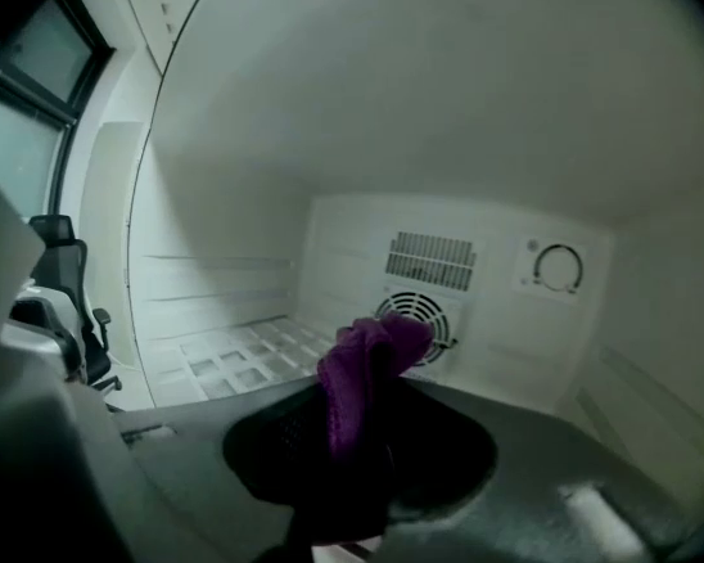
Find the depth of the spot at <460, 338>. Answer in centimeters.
Roughly 15.9 centimeters
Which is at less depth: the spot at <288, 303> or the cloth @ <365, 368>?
The cloth @ <365, 368>
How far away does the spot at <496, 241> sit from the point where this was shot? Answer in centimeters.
Roughly 13.9 centimeters
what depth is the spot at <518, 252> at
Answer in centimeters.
Roughly 12.9 centimeters
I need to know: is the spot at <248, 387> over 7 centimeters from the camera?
Yep
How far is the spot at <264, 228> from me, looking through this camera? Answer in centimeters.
Roughly 21.3 centimeters
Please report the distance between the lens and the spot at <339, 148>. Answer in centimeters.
Roughly 12.1 centimeters
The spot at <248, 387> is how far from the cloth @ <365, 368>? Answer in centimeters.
Roughly 11.9 centimeters
